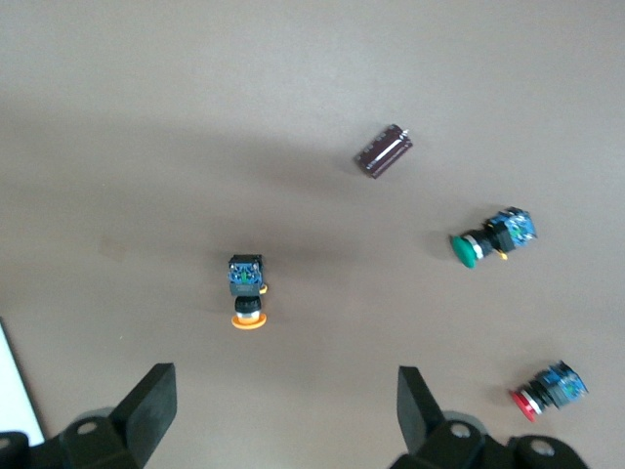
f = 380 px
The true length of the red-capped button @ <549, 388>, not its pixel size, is 7.7 cm.
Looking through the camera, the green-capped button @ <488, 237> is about 40.1 cm away.
